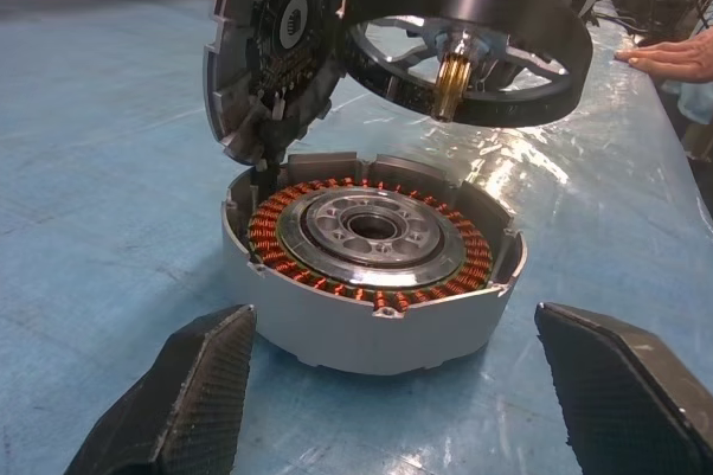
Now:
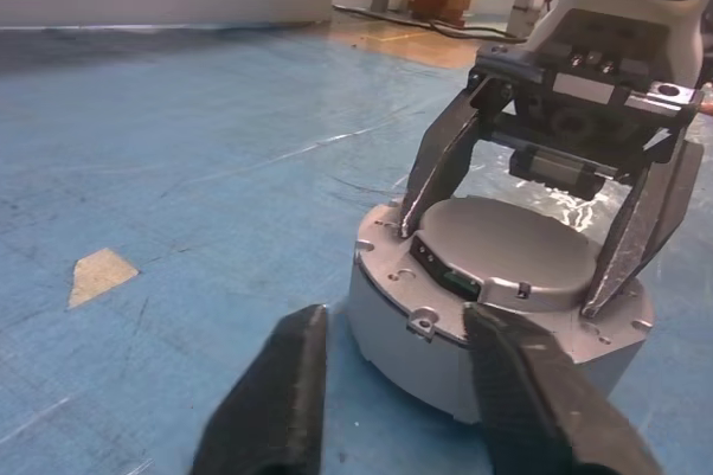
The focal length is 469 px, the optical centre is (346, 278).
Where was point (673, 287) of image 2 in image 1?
[566, 226]
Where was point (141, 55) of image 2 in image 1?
[23, 14]
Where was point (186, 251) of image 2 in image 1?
[46, 221]
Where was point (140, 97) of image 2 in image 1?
[15, 60]
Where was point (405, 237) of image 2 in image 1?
moved
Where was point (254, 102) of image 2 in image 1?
[149, 62]
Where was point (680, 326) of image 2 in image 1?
[568, 263]
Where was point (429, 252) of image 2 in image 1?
moved
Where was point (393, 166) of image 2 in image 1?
hidden
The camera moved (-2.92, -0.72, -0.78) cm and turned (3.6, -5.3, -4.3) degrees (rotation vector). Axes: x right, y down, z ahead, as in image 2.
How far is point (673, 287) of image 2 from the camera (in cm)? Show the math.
Same point in image 1: (566, 226)
Lens distortion: small
Without the rotation = (566, 226) rotated by (-3.6, 5.3, 4.3) degrees = (623, 273)
Parallax in x = 623 - 673 = -50 px
Pixels from centre = 623 - 346 = 277 px
Depth = (focal length * move right - pixels from centre * move ahead) / parallax = (469 * (-2.92) - 277 * (-0.78)) / (-50) = (-1369.48 - (-216.06)) / (-50) = -1153.42 / (-50) = 23.1 cm
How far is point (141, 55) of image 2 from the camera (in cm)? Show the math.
Same point in image 1: (23, 14)
Lens distortion: too large to triangulate
Estimated depth ~ 47.4 cm
